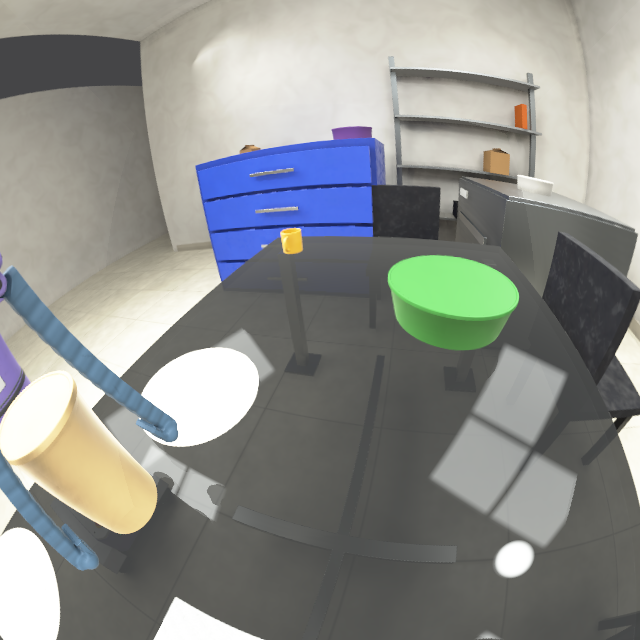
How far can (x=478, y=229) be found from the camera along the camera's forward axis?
4.949ft

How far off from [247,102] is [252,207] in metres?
1.972

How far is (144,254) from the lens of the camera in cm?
455.6

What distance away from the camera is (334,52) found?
81.28 inches

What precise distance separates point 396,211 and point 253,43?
3.022m

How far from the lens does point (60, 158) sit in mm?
2781

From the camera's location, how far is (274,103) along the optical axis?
2587mm

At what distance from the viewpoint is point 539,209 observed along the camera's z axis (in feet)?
3.235

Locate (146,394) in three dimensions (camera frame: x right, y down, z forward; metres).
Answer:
(-0.358, 0.154, 0.477)

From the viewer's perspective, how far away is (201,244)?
4.031 m

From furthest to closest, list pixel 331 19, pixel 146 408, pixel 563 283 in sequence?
pixel 331 19
pixel 563 283
pixel 146 408

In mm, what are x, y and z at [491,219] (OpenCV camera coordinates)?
(969, -568, 1278)

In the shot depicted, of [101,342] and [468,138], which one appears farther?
[468,138]

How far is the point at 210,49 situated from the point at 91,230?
3959 mm

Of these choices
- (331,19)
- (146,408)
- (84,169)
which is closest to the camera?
(146,408)

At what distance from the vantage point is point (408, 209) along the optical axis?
1.744 m

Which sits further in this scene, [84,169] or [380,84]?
[84,169]

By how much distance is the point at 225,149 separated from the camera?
3064mm

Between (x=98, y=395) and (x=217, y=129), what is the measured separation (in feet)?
11.236

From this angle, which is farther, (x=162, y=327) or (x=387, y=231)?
(x=162, y=327)

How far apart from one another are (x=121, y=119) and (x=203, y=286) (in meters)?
5.162

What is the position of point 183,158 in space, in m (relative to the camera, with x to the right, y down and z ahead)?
(-2.023, -2.393, 3.250)

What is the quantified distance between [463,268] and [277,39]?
363.8 centimetres
